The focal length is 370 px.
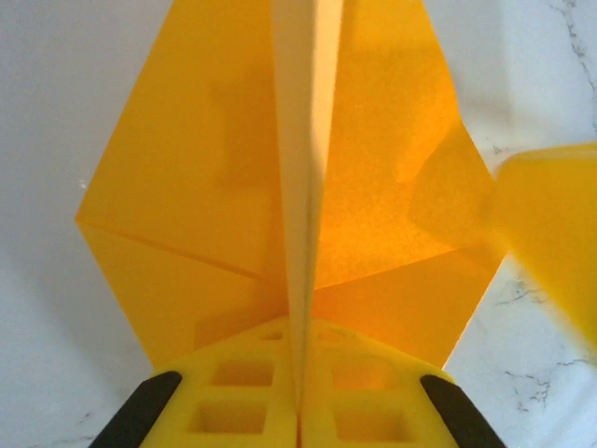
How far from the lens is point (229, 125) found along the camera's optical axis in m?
0.089

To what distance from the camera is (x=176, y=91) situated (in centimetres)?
8.3

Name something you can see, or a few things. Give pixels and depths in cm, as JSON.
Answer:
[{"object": "paper plane", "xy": [187, 187], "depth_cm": 8.8}]

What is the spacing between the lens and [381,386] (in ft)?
0.231

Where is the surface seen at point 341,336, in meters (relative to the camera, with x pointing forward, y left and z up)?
(0.079, -0.010, -0.025)

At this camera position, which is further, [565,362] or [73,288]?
[565,362]

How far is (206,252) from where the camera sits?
3.60 inches

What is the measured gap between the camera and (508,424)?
138 mm

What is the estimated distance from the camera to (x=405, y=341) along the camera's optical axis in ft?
0.377

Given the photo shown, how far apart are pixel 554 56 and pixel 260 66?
0.101 meters

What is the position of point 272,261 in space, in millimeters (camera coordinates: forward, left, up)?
(97, 7, -10)

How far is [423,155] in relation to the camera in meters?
0.108

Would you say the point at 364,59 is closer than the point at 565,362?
Yes

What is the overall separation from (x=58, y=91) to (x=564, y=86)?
15.1 cm

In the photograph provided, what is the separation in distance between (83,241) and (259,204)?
0.135ft

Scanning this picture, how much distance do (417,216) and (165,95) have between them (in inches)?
3.02

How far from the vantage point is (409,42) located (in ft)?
0.329

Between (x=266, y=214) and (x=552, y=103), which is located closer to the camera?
(x=266, y=214)
